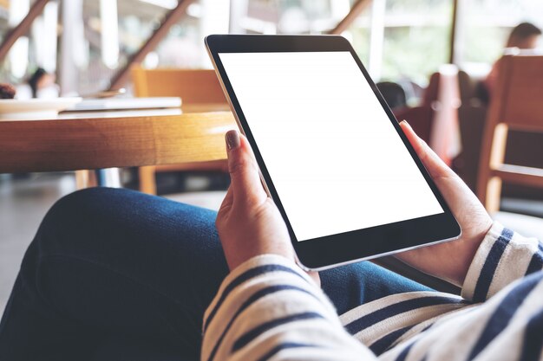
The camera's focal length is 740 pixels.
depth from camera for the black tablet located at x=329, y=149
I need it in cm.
51.2 centimeters
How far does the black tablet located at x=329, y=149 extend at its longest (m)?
0.185 meters
